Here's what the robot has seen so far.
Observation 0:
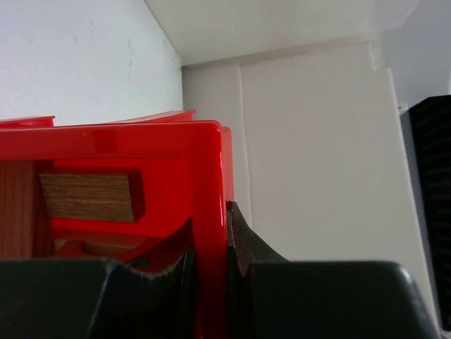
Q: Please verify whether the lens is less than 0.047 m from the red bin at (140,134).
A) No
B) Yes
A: A
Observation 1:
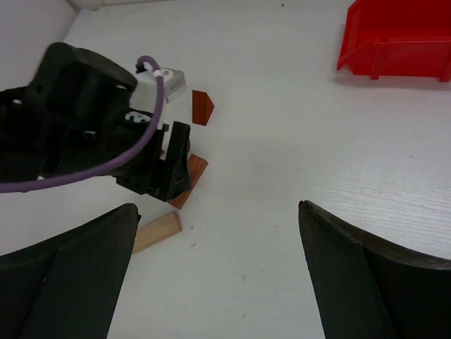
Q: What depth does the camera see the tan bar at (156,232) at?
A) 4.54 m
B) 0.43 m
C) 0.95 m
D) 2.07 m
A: B
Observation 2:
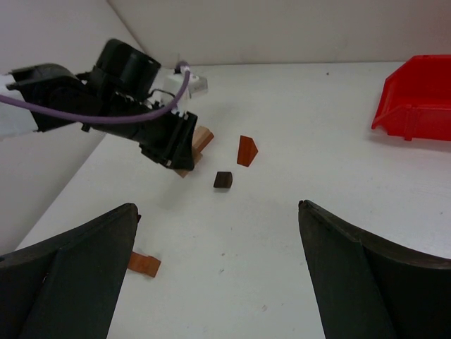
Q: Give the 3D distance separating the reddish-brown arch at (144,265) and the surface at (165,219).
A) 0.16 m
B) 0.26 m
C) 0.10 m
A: C
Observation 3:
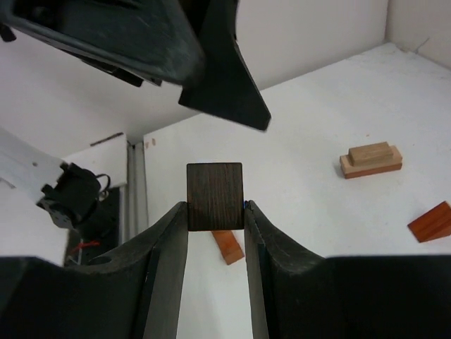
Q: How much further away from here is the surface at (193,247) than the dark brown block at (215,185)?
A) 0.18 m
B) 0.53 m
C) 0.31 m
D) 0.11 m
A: C
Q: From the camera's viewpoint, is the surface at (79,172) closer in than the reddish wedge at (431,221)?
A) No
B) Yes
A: A
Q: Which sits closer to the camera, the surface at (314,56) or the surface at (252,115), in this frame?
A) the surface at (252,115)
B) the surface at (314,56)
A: A
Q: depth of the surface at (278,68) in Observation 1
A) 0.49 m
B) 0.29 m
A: A
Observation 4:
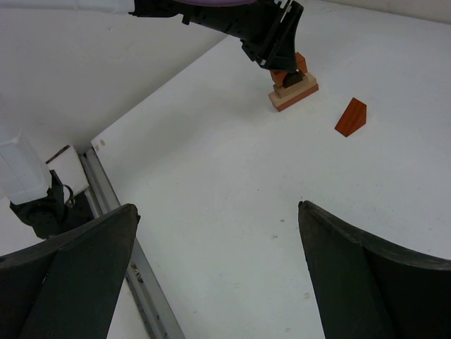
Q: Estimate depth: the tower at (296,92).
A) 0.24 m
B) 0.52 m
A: B
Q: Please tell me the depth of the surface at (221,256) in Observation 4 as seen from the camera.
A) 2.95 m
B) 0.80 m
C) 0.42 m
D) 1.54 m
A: C
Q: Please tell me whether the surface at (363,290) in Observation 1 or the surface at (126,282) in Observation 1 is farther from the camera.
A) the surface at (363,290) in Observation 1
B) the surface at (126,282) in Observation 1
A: B
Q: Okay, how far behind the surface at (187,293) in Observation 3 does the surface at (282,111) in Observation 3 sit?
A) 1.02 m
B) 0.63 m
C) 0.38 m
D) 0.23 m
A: D
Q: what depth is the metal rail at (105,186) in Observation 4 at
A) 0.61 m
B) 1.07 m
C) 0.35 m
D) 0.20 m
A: A
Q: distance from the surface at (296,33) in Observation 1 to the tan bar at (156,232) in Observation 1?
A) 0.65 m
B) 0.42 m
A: B
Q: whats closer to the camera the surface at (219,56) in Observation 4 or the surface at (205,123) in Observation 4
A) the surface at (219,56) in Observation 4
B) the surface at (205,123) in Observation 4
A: B
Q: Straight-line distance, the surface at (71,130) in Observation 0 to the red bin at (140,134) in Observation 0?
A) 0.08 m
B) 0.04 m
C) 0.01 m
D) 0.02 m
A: D
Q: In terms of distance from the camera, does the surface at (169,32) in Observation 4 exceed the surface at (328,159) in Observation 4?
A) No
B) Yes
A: B
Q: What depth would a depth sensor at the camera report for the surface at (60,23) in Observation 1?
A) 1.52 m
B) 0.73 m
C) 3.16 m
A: B
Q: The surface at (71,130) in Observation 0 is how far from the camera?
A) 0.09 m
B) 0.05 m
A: A
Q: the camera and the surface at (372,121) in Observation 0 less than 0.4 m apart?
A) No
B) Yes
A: A
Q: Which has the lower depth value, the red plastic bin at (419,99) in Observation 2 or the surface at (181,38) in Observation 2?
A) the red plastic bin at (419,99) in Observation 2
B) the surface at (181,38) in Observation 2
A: A
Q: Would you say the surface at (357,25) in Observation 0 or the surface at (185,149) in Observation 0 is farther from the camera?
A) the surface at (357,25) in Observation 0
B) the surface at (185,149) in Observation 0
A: A
